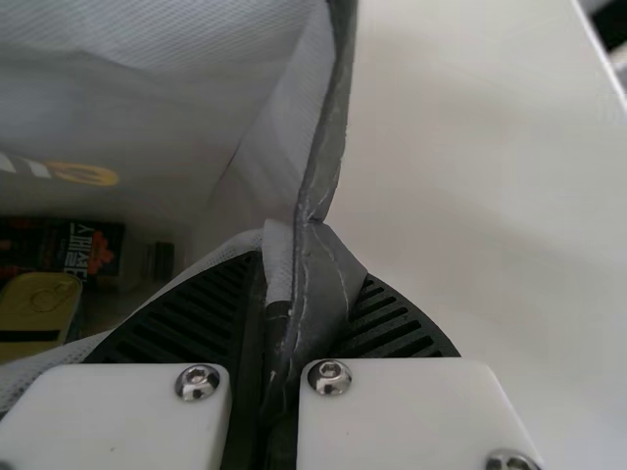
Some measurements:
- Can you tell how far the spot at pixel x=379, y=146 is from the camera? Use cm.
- About 29.5 cm
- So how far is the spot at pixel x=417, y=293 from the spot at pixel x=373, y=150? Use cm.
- About 11.3 cm
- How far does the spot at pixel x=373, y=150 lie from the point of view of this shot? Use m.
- About 0.298 m
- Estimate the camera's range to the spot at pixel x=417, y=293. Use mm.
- About 266 mm
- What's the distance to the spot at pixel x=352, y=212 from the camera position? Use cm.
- About 31.2 cm
